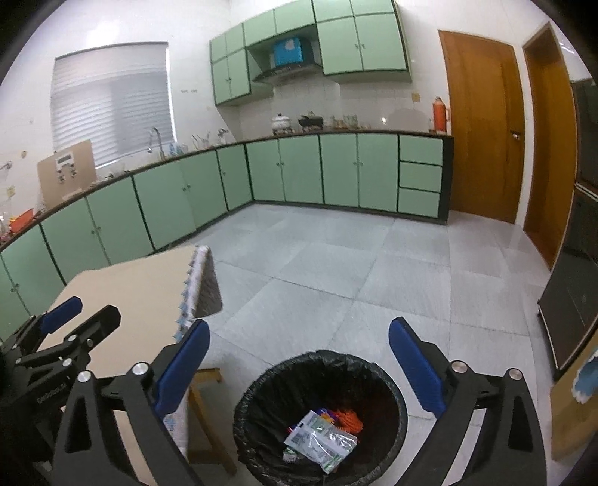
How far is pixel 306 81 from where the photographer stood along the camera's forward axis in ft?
7.08

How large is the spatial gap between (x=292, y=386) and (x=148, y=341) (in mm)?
342

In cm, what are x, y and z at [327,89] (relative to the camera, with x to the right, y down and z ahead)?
(32.0, -187.7, 210.2)

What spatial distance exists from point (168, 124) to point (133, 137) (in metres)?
0.47

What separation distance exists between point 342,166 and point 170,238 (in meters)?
1.70

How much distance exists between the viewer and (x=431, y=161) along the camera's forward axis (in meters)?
1.54

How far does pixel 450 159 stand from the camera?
143.6 centimetres

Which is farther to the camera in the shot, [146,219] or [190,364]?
[146,219]

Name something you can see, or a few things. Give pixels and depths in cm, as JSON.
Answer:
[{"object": "white wrapper", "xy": [321, 441], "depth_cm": 39.8}, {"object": "black-lined bin", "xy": [388, 378], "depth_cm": 41.5}]

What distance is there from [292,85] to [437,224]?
2.29m

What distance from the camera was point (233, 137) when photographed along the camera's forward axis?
2.83 m

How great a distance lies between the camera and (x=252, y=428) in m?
0.36

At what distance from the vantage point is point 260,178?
8.231 ft

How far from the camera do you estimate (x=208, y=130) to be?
8.034 ft

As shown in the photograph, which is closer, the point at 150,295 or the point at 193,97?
the point at 150,295

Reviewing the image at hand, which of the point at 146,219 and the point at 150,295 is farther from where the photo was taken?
the point at 146,219

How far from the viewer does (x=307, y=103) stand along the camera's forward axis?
90.57 inches

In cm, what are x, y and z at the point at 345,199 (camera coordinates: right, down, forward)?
(43.6, -52.5, 212.1)
